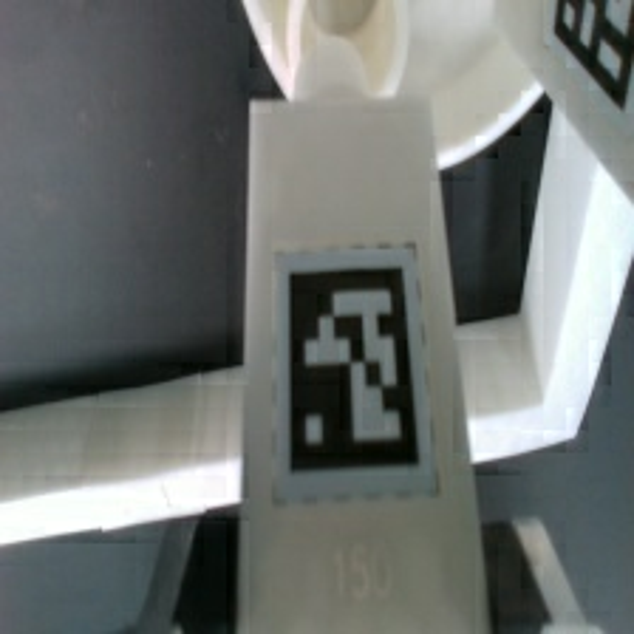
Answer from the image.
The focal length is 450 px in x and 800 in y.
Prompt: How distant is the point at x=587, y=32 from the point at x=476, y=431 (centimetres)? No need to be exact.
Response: 12

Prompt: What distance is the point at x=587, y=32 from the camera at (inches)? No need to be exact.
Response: 3

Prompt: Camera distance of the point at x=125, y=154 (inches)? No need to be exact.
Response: 7

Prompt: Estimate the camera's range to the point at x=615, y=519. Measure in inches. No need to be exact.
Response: 12

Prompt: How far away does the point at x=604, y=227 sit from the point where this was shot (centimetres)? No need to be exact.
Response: 15

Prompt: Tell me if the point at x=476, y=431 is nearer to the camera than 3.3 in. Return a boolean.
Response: false

